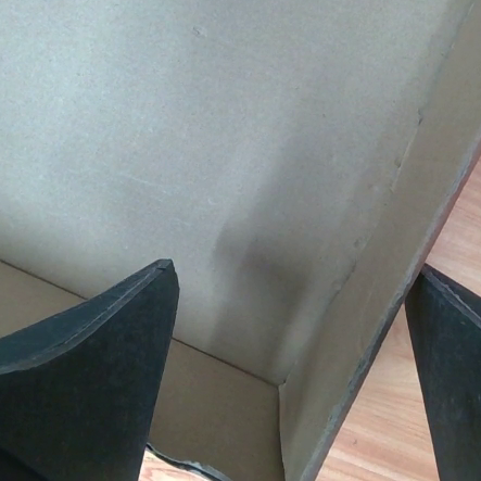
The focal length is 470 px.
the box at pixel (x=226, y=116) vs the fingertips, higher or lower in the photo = higher
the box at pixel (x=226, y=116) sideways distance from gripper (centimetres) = left 1.8
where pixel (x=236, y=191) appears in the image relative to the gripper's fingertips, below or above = above
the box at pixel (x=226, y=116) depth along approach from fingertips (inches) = 2.3
